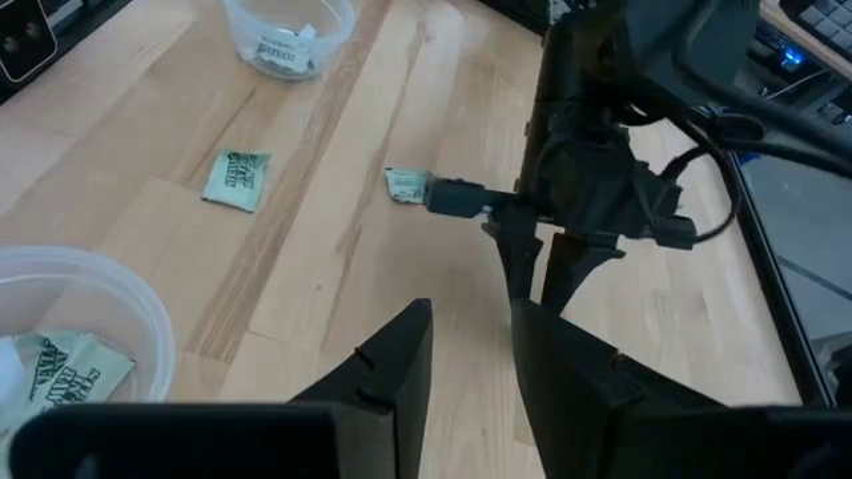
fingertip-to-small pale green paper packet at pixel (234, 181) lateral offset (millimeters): 145 left
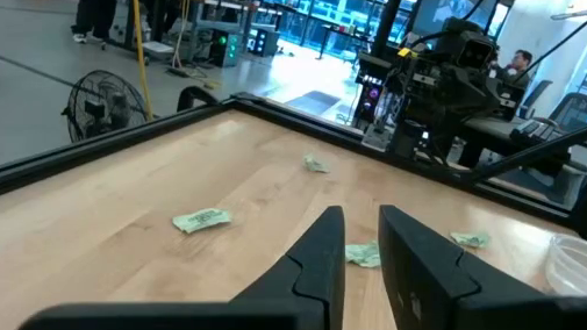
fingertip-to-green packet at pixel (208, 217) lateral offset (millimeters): 134 left
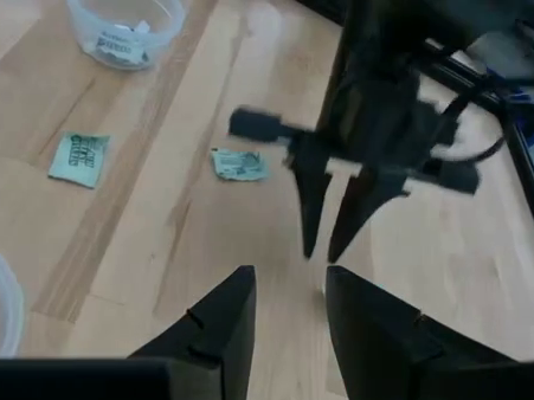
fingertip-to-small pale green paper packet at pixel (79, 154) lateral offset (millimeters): 146 left
